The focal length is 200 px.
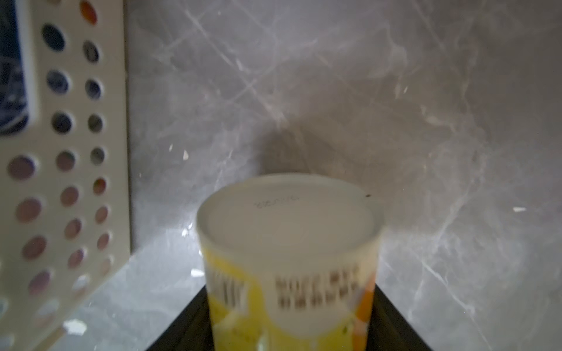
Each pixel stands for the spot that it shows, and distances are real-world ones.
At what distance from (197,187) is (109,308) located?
4.65 inches

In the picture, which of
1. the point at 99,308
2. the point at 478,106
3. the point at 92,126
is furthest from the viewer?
the point at 99,308

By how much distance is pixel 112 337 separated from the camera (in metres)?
0.156

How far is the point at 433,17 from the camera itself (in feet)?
0.357

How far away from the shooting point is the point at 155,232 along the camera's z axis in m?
0.135

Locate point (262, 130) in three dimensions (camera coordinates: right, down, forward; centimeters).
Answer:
(-1.4, -2.7, 12.1)

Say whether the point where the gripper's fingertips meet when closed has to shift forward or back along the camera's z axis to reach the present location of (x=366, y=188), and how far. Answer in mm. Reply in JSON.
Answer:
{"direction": "forward", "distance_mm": 35}

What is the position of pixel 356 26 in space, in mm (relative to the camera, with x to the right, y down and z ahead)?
(39, -78, 110)

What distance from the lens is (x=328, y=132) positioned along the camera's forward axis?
122 mm

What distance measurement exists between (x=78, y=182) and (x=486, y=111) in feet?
0.729

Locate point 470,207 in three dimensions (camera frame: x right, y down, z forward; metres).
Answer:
(0.125, 0.020, 0.133)

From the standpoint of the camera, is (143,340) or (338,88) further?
(143,340)

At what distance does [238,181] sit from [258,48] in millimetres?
73

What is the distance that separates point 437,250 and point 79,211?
211 mm

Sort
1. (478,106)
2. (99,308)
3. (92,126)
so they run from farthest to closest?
1. (99,308)
2. (478,106)
3. (92,126)

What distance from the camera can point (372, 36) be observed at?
0.111 metres

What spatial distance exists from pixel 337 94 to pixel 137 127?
0.402 feet

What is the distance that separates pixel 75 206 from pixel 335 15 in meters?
0.157

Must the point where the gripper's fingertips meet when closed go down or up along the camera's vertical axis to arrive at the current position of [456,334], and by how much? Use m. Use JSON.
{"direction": "down", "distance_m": 0.065}

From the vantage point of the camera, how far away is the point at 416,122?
0.121 m

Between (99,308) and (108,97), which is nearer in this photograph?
(108,97)

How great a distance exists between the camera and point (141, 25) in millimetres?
109

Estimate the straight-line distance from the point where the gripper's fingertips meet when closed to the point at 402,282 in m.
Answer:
0.101

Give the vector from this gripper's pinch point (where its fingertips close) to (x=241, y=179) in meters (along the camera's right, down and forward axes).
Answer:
(-0.029, -0.049, 0.032)

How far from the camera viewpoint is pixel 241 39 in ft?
0.364

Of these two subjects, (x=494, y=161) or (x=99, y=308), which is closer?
(x=494, y=161)

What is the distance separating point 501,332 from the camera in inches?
6.07
